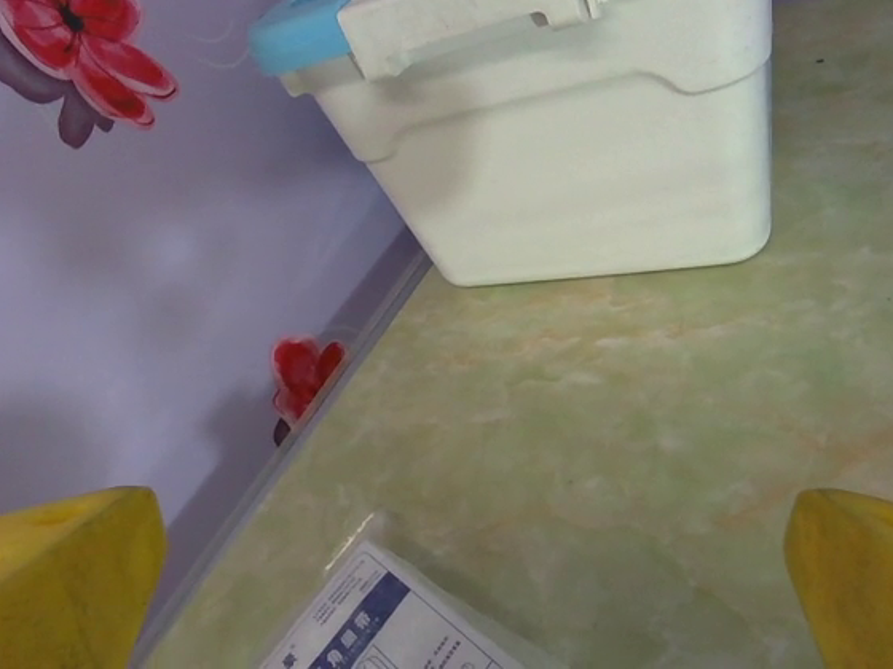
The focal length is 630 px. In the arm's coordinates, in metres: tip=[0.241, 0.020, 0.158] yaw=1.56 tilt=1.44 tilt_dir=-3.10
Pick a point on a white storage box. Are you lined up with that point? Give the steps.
White storage box: pixel (594, 144)
Spot straight below the gripper: below the picture
Offset right in the picture ≈ 0.036 m
Offset up in the picture ≈ 0.203 m
Picture right, in the arm's axes = (cos(yaw), sin(yaw)) = (cos(1.56), sin(1.56)) = (0.011, 1.000)
Picture up, in the arm's axes = (-sin(yaw), cos(yaw)) = (-1.000, 0.011)
Move = offset right * picture right + offset up * picture up = 0.036 * (0.011, 1.000) + 0.203 * (-1.000, 0.011) = (-0.203, 0.038) m
Goal = tip + move = (0.241, 0.020) + (-0.203, 0.038) = (0.038, 0.058) m
Length of the move = sqrt((-0.203)^2 + 0.038^2) = 0.207 m
Lined up (within 0.02 m)? 0.207 >= 0.02, so no
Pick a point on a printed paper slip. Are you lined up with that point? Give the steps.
Printed paper slip: pixel (378, 622)
Spot straight below the gripper: below the picture
Offset right in the picture ≈ -0.083 m
Offset up in the picture ≈ 0.046 m
Picture right, in the arm's axes = (cos(yaw), sin(yaw)) = (cos(1.56), sin(1.56)) = (0.011, 1.000)
Picture up, in the arm's axes = (-sin(yaw), cos(yaw)) = (-1.000, 0.011)
Move = offset right * picture right + offset up * picture up = -0.083 * (0.011, 1.000) + 0.046 * (-1.000, 0.011) = (-0.047, -0.082) m
Goal = tip + move = (0.241, 0.020) + (-0.047, -0.082) = (0.194, -0.062) m
Length of the move = sqrt((-0.047)^2 + (-0.082)^2) = 0.095 m
Lined up (within 0.02 m)? 0.095 >= 0.02, so no
